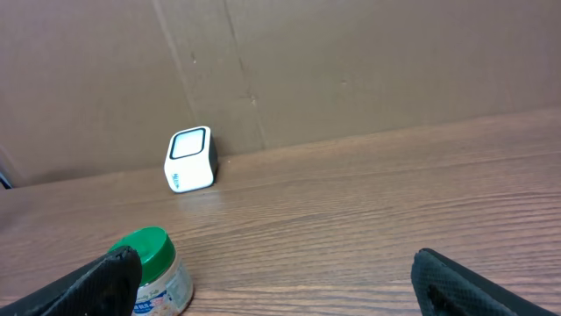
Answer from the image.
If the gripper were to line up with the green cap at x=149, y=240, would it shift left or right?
left
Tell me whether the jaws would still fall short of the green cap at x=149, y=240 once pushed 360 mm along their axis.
No
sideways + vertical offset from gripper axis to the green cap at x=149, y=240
134 mm left, 130 mm down
